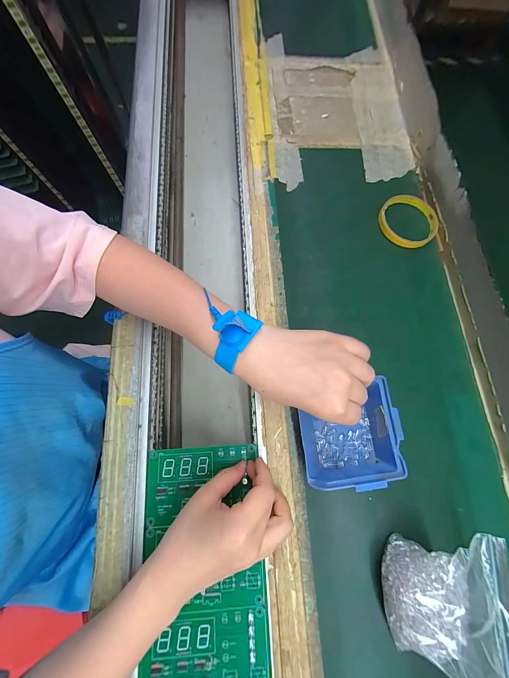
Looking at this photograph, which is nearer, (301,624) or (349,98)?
(301,624)

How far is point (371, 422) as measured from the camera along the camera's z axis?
0.980 ft

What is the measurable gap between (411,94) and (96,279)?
1.769ft

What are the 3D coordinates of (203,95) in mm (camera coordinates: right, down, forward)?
(-131, -631, 665)

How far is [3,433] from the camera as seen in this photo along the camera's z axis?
0.638ft

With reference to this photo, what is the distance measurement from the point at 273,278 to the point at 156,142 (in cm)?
29.9

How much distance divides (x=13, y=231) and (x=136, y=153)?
0.911 ft

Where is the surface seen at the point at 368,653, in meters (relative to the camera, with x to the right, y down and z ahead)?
(0.112, 0.308, 0.252)

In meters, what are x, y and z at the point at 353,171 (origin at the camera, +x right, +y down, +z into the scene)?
(0.150, -0.255, 0.391)

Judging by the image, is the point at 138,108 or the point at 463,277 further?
the point at 138,108

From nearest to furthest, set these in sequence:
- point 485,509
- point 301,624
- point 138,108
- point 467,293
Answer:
point 301,624, point 485,509, point 467,293, point 138,108

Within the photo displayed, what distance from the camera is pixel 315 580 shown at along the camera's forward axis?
25.9cm

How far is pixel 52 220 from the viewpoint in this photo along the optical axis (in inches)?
9.01

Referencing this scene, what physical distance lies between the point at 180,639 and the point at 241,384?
11.06 inches

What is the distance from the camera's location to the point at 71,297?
25.8cm

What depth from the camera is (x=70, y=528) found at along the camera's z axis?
0.30m

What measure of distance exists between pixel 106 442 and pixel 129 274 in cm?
18.8

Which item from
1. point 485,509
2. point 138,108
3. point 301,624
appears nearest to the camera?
point 301,624

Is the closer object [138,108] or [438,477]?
[438,477]

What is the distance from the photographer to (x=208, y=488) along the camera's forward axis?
0.822 feet

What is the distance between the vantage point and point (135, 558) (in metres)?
0.26

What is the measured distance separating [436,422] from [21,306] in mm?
450

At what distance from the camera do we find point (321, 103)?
1.420 feet
